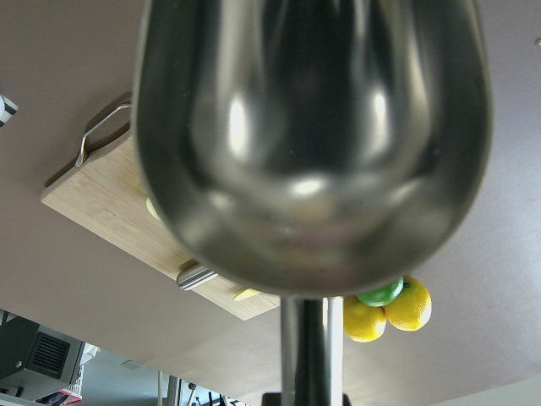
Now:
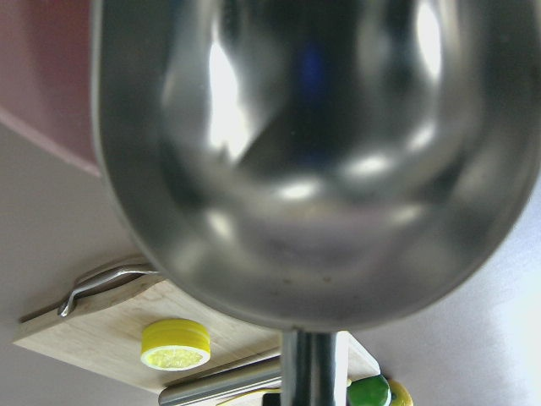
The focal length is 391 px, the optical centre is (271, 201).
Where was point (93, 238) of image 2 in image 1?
[92, 71]
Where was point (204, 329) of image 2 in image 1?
hidden
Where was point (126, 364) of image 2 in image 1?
[142, 235]
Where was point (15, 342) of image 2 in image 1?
[43, 200]
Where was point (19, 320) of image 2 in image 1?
[46, 184]
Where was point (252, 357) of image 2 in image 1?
hidden
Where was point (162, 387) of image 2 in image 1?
[179, 270]
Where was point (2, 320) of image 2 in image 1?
[32, 184]
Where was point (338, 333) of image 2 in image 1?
on the gripper
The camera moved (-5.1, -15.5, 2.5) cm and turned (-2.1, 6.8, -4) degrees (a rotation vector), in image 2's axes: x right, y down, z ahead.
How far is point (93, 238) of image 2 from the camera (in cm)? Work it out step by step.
In image 1: (92, 71)
Lens distortion: small
Without the rotation = (92, 71) rotated by (2.1, -6.8, 4) degrees = (40, 31)
Disparity in y = 31 - 238 = -207 px
Pixels from centre = 31 - 201 = -170 px
Depth = (focal length * move down - pixels from centre * move ahead) / disparity = (391 * (-15.5) - (-170) * 2.5) / (-207) = (-6060.5 - (-425)) / (-207) = -5635.5 / (-207) = 27.2 cm
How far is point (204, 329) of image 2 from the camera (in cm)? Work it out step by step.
In image 1: hidden, so can't triangulate
Estimated depth: about 34.8 cm
